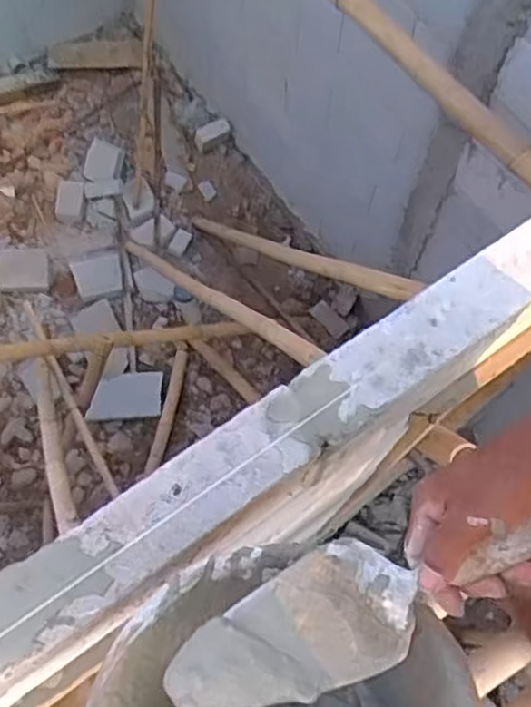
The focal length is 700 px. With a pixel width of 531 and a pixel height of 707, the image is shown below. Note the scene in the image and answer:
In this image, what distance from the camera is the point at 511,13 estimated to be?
1781 mm

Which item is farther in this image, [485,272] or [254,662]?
[485,272]

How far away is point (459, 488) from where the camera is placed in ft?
1.421

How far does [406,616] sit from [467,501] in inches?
4.38

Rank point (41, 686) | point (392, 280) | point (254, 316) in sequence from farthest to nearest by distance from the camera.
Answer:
point (254, 316), point (392, 280), point (41, 686)

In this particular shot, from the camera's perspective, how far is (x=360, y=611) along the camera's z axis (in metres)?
0.489

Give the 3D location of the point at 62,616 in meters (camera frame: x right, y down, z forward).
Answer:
(-0.173, 0.224, 0.611)

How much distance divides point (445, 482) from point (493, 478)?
0.103 feet

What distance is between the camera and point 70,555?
2.056ft

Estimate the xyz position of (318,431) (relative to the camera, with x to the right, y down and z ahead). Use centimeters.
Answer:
(5.1, 7.4, 66.8)

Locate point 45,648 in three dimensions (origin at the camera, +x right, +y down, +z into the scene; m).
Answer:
(-0.187, 0.251, 0.612)

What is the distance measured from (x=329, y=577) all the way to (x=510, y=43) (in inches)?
70.22

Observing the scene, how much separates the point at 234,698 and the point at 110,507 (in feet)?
0.796

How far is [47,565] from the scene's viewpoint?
0.620m

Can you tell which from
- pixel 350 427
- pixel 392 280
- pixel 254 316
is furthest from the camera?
pixel 254 316

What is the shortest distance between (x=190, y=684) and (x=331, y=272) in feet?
6.213

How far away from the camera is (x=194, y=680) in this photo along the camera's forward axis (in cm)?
45.3

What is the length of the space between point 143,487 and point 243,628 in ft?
0.692

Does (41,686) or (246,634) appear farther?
(41,686)

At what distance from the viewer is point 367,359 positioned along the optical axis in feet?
2.300

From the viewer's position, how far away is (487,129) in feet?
5.305

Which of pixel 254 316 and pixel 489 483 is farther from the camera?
pixel 254 316

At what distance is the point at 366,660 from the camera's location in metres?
0.475
